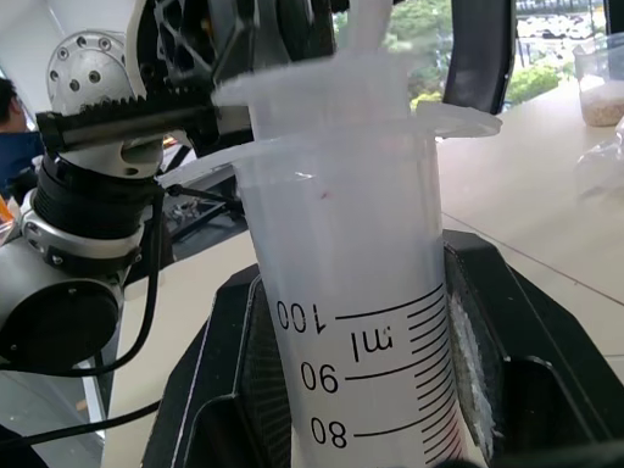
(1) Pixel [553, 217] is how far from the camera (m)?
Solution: Approx. 0.444 metres
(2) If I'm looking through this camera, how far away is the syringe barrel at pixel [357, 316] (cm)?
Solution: Approx. 7.3 centimetres
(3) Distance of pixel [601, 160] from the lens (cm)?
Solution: Approx. 46.5 centimetres
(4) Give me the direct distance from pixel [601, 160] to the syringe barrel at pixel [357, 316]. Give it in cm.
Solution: Approx. 48.6 centimetres
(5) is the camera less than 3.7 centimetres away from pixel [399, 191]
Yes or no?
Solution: No
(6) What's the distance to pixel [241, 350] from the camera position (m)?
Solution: Approx. 0.067 metres
